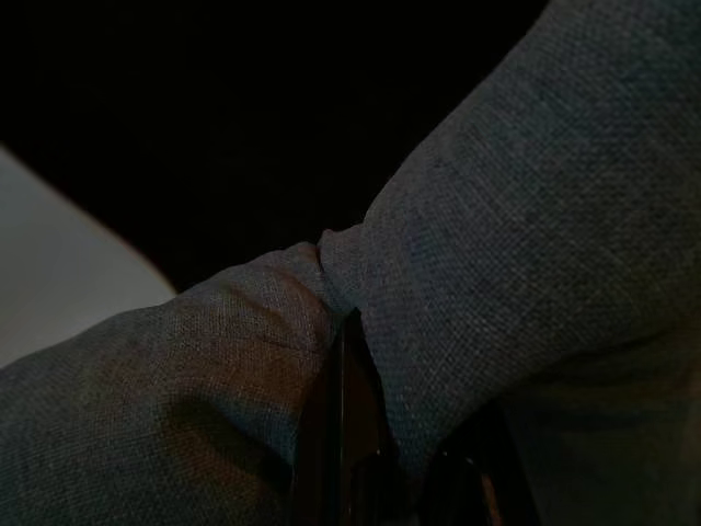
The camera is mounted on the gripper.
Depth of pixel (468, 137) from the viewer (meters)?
0.070 m.

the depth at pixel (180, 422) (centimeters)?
7.9 cm.

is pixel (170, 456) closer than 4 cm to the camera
Nope.

